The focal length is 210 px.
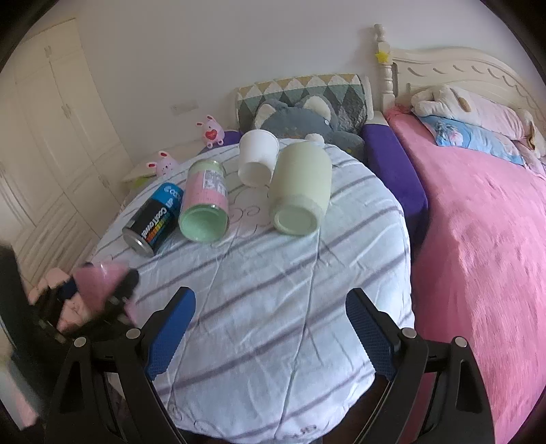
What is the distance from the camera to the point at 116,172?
5.308 ft

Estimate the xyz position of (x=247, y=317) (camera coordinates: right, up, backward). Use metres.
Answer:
(-0.020, -0.078, -0.186)

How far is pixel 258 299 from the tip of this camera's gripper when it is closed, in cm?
7.4

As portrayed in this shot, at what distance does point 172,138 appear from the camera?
146.7cm

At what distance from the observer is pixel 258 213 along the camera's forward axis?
288 mm

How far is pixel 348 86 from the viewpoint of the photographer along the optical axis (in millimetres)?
760

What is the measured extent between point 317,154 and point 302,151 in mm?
20

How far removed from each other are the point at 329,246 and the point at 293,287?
0.06m

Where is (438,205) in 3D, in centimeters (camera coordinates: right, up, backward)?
(44.2, 7.6, -41.4)

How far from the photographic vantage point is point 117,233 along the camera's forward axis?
356 millimetres

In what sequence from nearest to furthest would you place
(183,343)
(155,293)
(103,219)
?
(183,343) < (155,293) < (103,219)

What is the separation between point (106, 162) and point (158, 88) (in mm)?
901

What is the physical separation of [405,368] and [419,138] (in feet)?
2.98

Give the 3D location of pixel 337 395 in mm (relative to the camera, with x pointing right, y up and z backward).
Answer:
(57, -135, -132)

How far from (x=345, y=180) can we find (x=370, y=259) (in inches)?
5.59

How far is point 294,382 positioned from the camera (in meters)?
0.14

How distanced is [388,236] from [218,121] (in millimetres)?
1396

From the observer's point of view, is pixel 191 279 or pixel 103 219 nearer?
pixel 191 279

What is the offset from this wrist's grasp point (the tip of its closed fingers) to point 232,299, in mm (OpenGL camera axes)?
(-38, -30, -74)

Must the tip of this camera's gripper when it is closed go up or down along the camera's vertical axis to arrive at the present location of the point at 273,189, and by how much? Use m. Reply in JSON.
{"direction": "up", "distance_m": 0.088}

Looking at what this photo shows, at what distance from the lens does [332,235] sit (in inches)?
9.05

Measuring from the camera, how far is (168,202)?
0.29 m

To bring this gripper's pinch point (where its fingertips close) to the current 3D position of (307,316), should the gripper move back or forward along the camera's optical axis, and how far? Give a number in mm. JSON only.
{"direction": "forward", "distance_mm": 45}

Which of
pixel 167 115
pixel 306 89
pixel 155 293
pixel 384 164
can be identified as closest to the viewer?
pixel 155 293

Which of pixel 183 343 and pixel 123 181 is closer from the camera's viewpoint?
pixel 183 343

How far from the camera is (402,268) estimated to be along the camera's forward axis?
191 mm

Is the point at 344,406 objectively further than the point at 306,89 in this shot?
No
